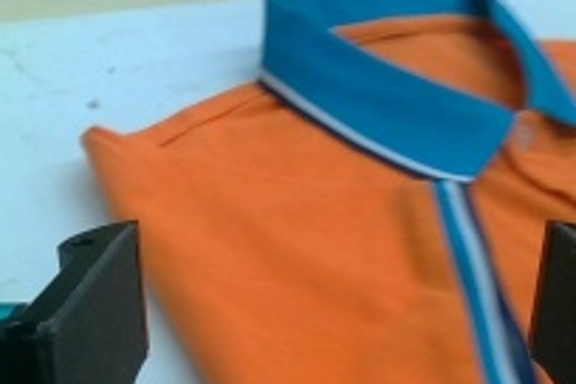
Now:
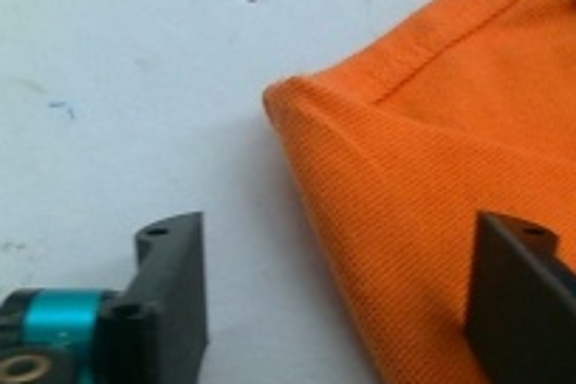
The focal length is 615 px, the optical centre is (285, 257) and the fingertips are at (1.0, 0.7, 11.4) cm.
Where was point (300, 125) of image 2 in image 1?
[97, 149]
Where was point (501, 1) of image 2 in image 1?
[232, 104]
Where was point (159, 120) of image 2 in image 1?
[31, 161]
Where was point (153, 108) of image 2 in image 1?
[29, 156]
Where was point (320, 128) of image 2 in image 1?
[109, 150]
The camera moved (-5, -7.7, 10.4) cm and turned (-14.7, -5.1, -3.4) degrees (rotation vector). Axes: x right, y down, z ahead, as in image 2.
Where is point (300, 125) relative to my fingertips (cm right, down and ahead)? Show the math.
Same point in image 1: (97, 149)
Lens distortion: small
Without the rotation = (97, 149) rotated by (14.7, 5.1, 3.4) degrees = (154, -31)
Disparity in y = -31 − 125 = -156 px
Pixels from centre = -31 − 257 = -288 px
Depth = (focal length × move down − pixels from centre × move ahead) / disparity = (615 × (-7.7) − (-288) × 10.4) / (-156) = (-4735.5 − (-2995.2)) / (-156) = -1740.3 / (-156) = 11.2 cm
Right of the camera = (x − centre x) × depth / focal length = (300 − 285) × 11.2 / 615 = 0.3 cm
Down from the camera = (y − centre y) × depth / focal length = (125 − 257) × 11.2 / 615 = -2.4 cm
From the fingertips = (right, down, depth) − fingertips = (0.3, -2.4, 11.2) − (1.0, 0.7, 11.4) = (-0.7, -3.1, -0.2) cm
Between the fingers? no
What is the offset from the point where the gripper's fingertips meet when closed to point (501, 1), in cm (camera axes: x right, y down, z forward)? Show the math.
Same point in image 1: (232, 104)
Lens distortion: small
Without the rotation = (232, 104) rotated by (14.7, 5.1, 3.4) degrees = (300, -80)
Disparity in x = 300 − 501 = -201 px
Pixels from centre = 300 − 285 = 15 px
Depth = (focal length × move right − pixels from centre × move ahead) / disparity = (615 × (-5) − 15 × 10.4) / (-201) = (-3075 − 156) / (-201) = -3231 / (-201) = 16.1 cm
Right of the camera = (x − centre x) × depth / focal length = (501 − 285) × 16.1 / 615 = 5.7 cm
Down from the camera = (y − centre y) × depth / focal length = (1 − 257) × 16.1 / 615 = -6.7 cm
From the fingertips = (right, down, depth) − fingertips = (5.7, -6.7, 16.1) − (1.0, 0.7, 11.4) = (4.7, -7.4, 4.7) cm
Between the fingers? no
